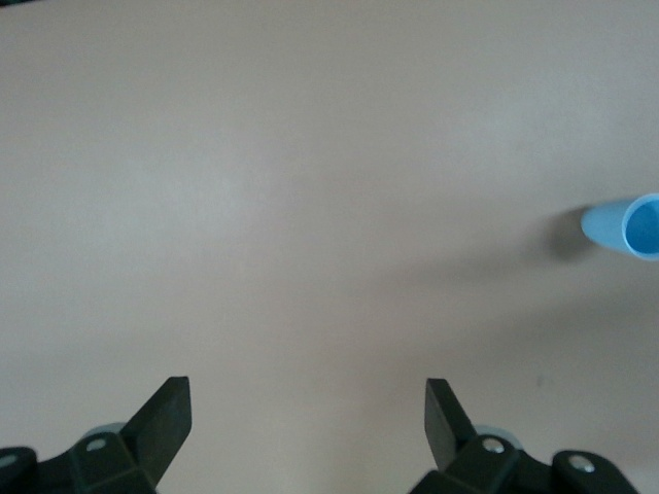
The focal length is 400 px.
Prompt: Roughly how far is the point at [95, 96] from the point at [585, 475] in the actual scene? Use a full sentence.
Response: The point at [95, 96] and the point at [585, 475] are 670 mm apart.

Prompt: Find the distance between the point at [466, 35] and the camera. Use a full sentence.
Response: The point at [466, 35] appears at a camera distance of 553 mm.

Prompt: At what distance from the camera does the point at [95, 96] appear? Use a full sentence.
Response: Measured from the camera, the point at [95, 96] is 560 mm away.

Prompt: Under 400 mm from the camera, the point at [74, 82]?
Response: no

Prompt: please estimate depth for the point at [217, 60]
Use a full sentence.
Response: The depth of the point at [217, 60] is 555 mm.

